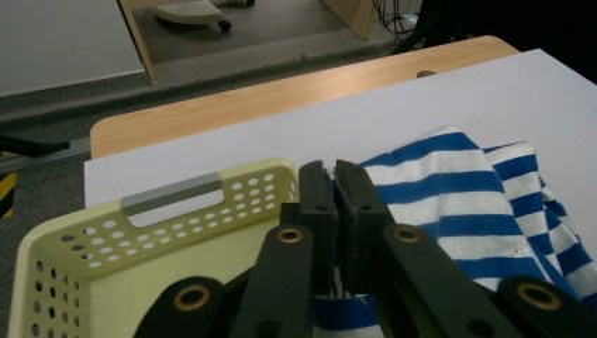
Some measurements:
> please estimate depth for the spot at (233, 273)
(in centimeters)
29.3
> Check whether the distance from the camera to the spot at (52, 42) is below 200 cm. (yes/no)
yes
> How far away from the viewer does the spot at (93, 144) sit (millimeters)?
405
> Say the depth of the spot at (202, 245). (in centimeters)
30.7
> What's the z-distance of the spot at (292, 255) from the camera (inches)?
2.6
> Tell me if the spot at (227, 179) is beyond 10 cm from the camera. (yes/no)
yes
